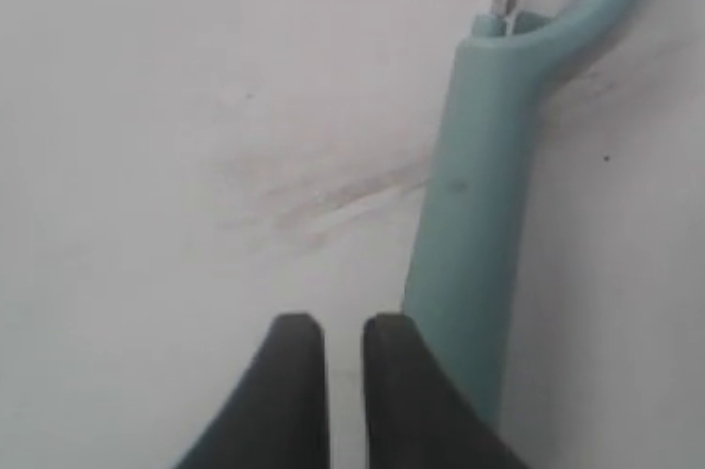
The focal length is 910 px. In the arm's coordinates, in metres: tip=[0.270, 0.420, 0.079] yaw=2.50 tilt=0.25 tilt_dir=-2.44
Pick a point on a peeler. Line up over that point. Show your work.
Peeler: at (479, 201)
Where the gripper would land: (311, 270)
Error right in the picture ≈ 0.030 m
Error up in the picture ≈ 0.017 m
Picture right, in the arm's axes = (cos(yaw), sin(yaw)) = (cos(2.50), sin(2.50)) = (-0.801, 0.598)
Picture up, in the arm's axes = (-sin(yaw), cos(yaw)) = (-0.598, -0.801)
Move = error right · picture right + error up · picture up = 0.030 · (-0.801, 0.598) + 0.017 · (-0.598, -0.801) = (-0.034, 0.004) m
New position = tip + move = (0.270, 0.420) + (-0.034, 0.004) = (0.236, 0.424) m
Length of the move = √((-0.034)² + 0.004²) = 0.034 m
Lined up already (within 0.02 m)? 0.034 ≥ 0.02, so no
